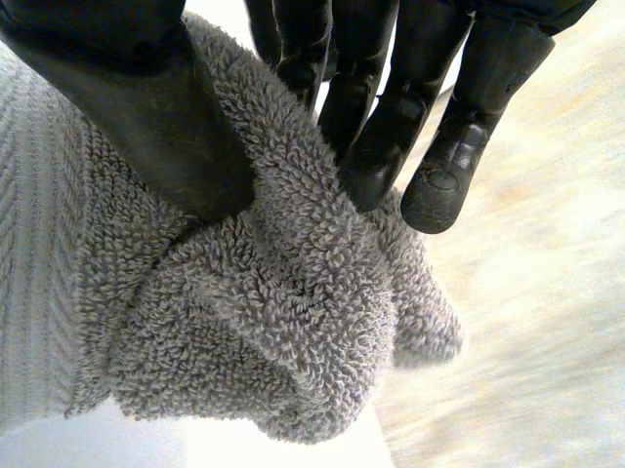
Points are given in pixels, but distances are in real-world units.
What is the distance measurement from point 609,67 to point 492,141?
0.732 ft

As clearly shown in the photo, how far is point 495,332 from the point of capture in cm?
59.2

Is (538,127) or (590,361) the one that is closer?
(590,361)

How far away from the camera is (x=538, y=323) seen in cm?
56.5

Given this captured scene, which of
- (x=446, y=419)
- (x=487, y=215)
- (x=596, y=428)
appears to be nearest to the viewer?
(x=596, y=428)

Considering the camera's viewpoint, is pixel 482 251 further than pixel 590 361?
Yes

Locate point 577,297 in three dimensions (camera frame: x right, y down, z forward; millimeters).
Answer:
(389, 97, 552)

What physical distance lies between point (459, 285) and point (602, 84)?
0.439 meters

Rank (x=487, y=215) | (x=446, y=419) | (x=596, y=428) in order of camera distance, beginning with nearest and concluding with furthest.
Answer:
1. (x=596, y=428)
2. (x=446, y=419)
3. (x=487, y=215)

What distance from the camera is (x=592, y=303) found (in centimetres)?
54.0

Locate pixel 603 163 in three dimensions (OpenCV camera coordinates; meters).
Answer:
(0.474, -0.109, 0.615)

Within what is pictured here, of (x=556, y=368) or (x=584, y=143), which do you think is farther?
(x=584, y=143)

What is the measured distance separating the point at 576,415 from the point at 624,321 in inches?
5.60

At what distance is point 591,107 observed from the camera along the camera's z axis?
2.180 feet

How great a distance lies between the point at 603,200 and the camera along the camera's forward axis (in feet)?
1.940

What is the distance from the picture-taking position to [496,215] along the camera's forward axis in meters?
0.673

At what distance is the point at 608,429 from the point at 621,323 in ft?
0.450

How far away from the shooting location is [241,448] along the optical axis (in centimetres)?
39.3

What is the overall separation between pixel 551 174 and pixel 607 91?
0.588ft

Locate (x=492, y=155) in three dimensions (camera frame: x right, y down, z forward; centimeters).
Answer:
(35.0, -14.4, 72.9)

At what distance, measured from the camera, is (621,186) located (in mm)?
585

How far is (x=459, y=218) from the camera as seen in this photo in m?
0.710

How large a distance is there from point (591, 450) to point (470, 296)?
9.67 inches
